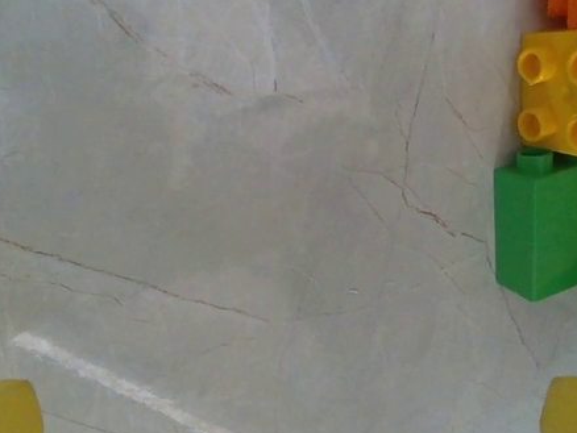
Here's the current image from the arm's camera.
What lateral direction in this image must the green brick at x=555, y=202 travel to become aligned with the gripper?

left

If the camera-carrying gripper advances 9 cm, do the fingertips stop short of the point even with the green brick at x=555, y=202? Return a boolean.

false

